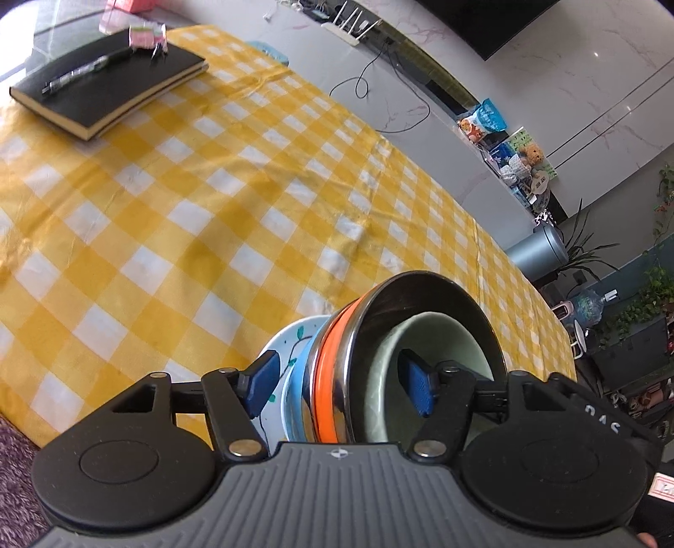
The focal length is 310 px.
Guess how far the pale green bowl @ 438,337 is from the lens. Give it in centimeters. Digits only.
15.7
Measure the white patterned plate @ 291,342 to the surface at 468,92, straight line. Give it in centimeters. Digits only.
174.6
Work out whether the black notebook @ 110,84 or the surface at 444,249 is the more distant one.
surface at 444,249
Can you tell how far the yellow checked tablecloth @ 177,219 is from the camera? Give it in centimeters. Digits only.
21.6
